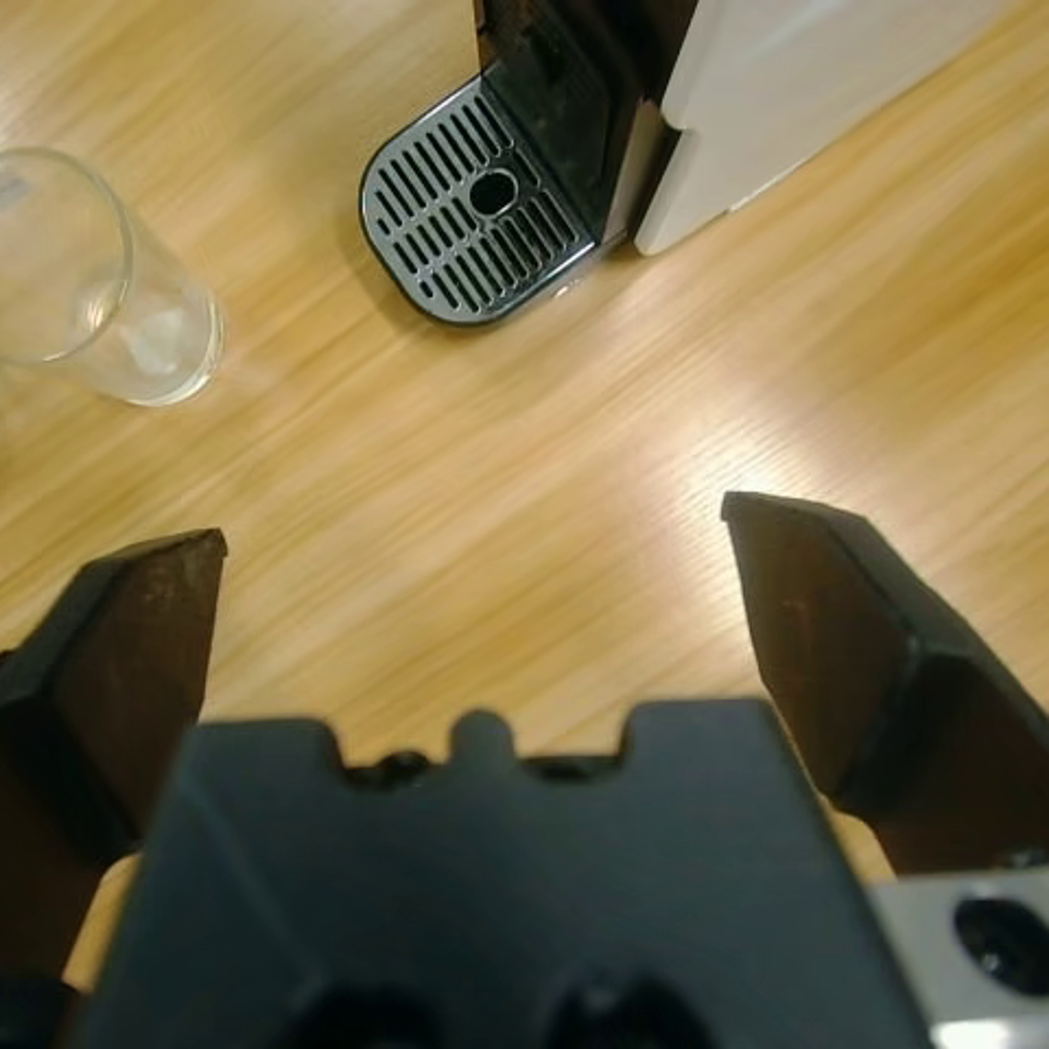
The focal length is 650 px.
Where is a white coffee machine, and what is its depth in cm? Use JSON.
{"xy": [615, 121], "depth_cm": 18.9}
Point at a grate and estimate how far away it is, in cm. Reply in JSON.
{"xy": [473, 230], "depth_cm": 26.3}
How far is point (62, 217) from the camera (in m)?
0.25
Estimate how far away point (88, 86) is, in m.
0.29
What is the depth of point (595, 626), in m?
0.29
